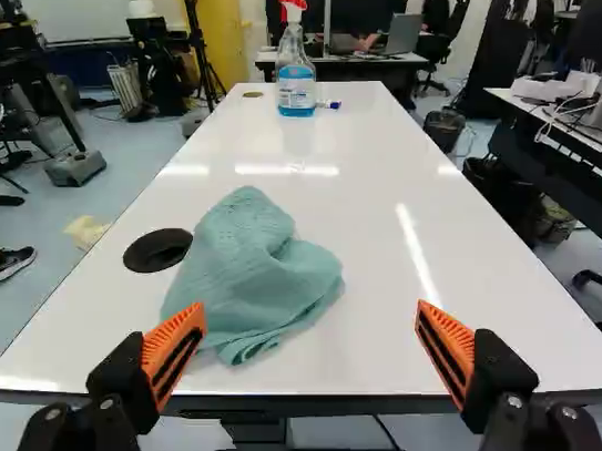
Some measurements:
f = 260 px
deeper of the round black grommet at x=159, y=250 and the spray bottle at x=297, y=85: the spray bottle
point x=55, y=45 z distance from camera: 368.5cm
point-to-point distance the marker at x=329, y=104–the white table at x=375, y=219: 59.6cm
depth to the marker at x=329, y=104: 86.8cm
